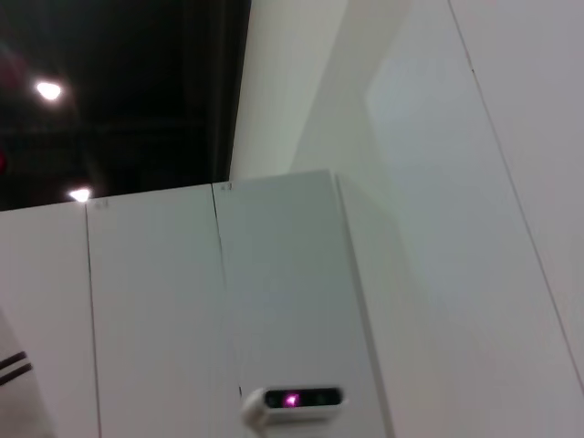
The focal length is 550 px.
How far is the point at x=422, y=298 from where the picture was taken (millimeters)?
About 1136 mm.
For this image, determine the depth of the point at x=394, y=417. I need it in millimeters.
About 1390 mm.
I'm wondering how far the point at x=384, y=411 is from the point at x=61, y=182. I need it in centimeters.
About 327.5 cm.
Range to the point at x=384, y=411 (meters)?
About 1.444 m.
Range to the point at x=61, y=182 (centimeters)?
About 398.4 cm.
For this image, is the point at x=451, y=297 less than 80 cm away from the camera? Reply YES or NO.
NO.
